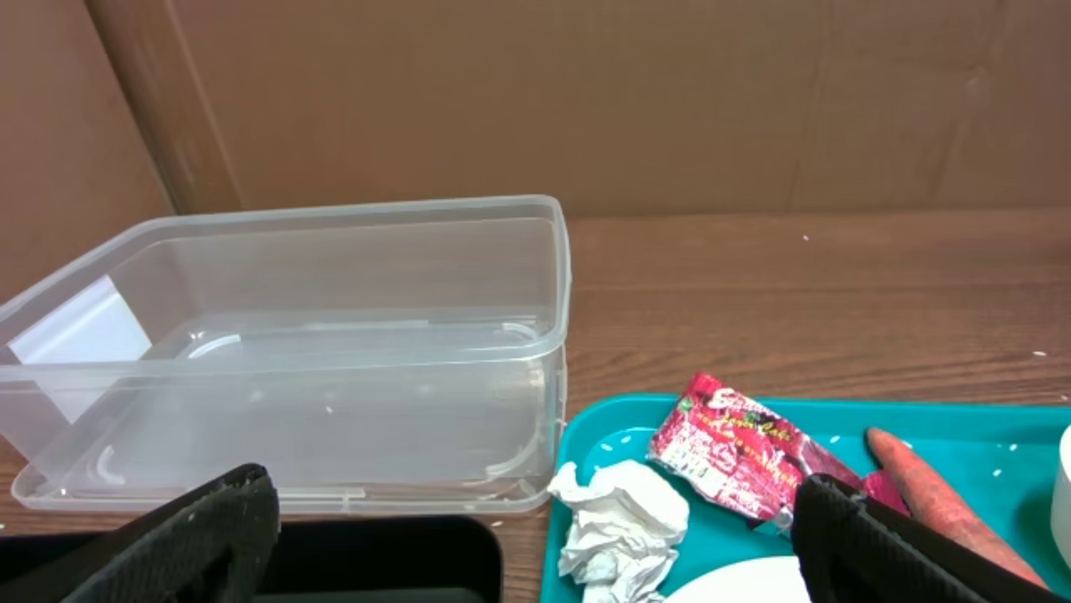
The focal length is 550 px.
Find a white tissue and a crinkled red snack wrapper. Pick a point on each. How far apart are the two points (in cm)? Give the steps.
White tissue: at (630, 510), depth ≈ 24.5 cm
Crinkled red snack wrapper: at (727, 443), depth ≈ 29.2 cm
Difference in the image plane ≈ 6.3 cm
Depth difference = 29.2 - 24.5 = 4.7 cm
Total distance = sqrt(difference in the image plane^2 + depth difference^2) = sqrt(6.3^2 + 4.7^2) = 7.9 cm
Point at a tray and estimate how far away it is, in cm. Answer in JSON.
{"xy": [988, 444], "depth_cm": 30.2}
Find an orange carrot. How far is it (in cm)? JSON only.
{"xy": [939, 508], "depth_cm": 24.8}
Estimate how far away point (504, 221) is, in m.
0.392
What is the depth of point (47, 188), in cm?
55.8
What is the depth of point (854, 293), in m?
0.447
